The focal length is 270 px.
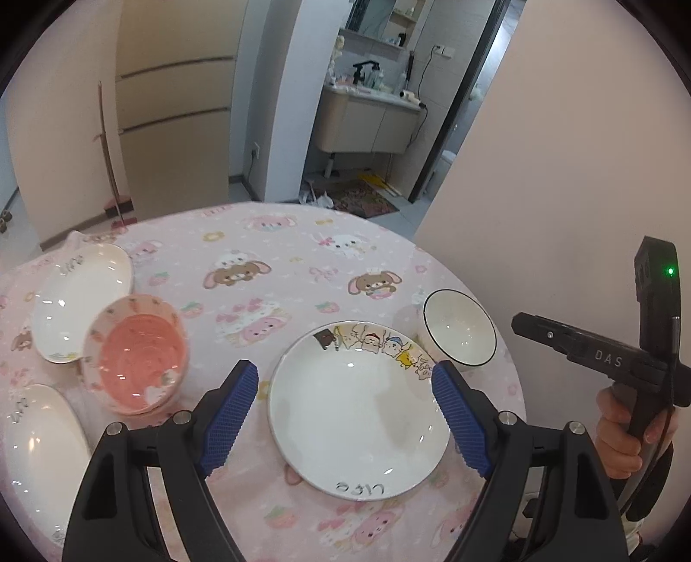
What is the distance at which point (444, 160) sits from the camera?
6.913 ft

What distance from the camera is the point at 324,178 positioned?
202.5cm

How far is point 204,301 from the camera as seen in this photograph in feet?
1.014

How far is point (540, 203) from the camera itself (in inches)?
15.26

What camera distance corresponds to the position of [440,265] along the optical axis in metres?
0.482

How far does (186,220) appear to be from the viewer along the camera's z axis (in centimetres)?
39.1

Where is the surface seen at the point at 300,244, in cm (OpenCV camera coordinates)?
(-7.3, -7.6, 41.9)

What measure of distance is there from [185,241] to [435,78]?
6.767ft

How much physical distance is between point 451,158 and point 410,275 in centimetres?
226.7

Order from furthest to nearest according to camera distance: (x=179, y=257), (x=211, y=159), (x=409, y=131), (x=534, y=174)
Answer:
(x=409, y=131) > (x=211, y=159) > (x=534, y=174) > (x=179, y=257)

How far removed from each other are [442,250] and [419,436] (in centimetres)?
47.9

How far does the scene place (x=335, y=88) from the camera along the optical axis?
1128 mm

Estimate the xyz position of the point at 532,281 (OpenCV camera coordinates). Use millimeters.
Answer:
(388, -22, 451)

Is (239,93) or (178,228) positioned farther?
(239,93)

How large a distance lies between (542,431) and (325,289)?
0.328 metres

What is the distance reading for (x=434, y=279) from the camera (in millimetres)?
452

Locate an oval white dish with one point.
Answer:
[80,298]

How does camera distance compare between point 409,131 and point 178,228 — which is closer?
point 178,228
